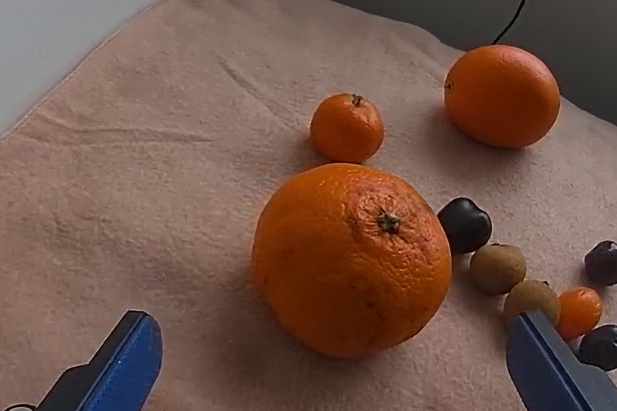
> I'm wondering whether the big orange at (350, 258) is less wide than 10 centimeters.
yep
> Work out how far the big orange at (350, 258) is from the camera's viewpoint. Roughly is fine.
15 centimeters
